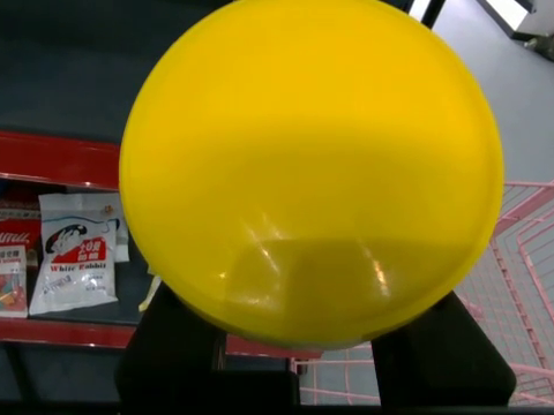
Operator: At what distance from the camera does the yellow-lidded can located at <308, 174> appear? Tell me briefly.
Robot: The yellow-lidded can located at <308, 174> lies at roughly 2.9 in from the camera.
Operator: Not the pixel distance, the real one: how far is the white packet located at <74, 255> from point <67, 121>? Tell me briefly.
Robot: The distance separating the white packet located at <74, 255> and point <67, 121> is roughly 16.0 in.
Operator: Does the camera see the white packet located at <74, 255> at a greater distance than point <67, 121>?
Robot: yes
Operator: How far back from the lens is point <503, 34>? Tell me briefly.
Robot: Relative to the camera, point <503, 34> sits at a depth of 120.2 in.
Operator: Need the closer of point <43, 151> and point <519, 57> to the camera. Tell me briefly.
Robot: Of point <519, 57> and point <43, 151>, the one nearer the lens is point <43, 151>.
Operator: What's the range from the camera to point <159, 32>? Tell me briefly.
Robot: From where the picture was taken, point <159, 32> is about 17.8 in away.
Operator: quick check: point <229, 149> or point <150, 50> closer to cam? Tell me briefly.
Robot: Between point <229, 149> and point <150, 50>, the one more in the foreground is point <229, 149>.
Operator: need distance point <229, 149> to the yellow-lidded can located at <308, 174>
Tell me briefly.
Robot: The estimated distance from the yellow-lidded can located at <308, 174> to point <229, 149> is 0.7 in.
